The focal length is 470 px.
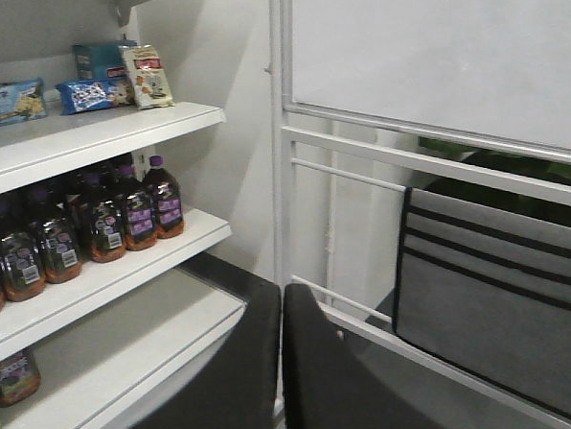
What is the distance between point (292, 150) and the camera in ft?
2.867

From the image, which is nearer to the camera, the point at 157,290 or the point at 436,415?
the point at 436,415

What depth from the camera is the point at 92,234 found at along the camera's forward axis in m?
1.029

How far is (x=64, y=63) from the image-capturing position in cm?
114.3

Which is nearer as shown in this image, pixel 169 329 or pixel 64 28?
pixel 64 28

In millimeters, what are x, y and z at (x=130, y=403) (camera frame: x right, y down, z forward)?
(-346, 422, 1076)

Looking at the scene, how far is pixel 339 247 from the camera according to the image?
132.4 cm

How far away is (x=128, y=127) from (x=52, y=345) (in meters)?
0.599

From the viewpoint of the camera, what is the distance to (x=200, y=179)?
158.3 cm

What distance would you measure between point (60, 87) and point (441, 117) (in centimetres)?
85.0

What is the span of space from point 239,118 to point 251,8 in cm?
30.3

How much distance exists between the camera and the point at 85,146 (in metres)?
0.867

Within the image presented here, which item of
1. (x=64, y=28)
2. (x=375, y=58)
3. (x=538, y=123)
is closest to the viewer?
(x=538, y=123)

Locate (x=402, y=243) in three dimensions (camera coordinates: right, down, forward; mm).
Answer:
(192, 47, 781)

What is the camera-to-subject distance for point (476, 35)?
0.599m

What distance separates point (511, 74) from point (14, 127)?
0.934m

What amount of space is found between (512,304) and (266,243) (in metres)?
0.895

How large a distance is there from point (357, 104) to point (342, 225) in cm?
58.2

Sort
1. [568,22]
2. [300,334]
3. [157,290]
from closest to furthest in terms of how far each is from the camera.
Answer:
[300,334] → [568,22] → [157,290]

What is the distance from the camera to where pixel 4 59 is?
1032 mm

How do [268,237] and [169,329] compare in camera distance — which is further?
[268,237]

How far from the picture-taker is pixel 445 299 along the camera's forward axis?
76.8cm

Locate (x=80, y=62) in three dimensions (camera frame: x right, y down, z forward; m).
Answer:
(-0.496, -0.368, 1.142)
